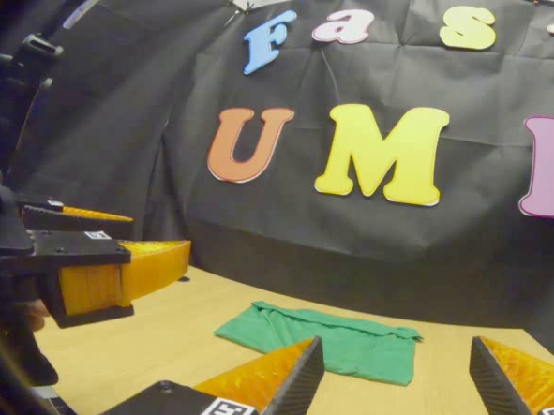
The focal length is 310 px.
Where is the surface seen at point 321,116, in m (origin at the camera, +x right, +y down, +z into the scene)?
(0.120, -0.315, 0.881)

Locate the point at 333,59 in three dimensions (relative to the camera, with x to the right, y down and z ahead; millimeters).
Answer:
(145, -575, 910)

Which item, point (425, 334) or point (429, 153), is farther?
point (429, 153)

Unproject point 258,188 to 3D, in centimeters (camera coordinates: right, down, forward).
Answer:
(-5.9, -6.3, 92.3)

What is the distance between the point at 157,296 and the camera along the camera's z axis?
27.93 inches

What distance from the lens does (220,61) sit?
45.66 inches

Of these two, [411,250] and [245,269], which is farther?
[245,269]

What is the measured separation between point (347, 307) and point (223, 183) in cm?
58.6

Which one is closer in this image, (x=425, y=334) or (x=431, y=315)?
(x=425, y=334)

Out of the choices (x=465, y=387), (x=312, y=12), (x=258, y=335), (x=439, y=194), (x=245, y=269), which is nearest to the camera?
(x=465, y=387)

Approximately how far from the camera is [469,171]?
622 millimetres

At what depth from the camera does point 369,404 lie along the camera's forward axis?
0.345 metres

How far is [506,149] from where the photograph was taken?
22.60 inches

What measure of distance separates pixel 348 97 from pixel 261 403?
2.995ft

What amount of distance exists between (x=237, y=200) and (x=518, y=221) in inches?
31.75

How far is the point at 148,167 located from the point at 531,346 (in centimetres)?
140.9

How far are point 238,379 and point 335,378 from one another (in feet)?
1.344

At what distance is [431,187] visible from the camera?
2.187 feet

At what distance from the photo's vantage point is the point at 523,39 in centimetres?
58.4

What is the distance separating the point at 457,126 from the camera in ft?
2.170

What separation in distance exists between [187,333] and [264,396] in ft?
1.742

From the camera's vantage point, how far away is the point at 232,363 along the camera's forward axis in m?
0.457

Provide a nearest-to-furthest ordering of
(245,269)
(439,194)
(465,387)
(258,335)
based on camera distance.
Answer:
1. (465,387)
2. (258,335)
3. (439,194)
4. (245,269)
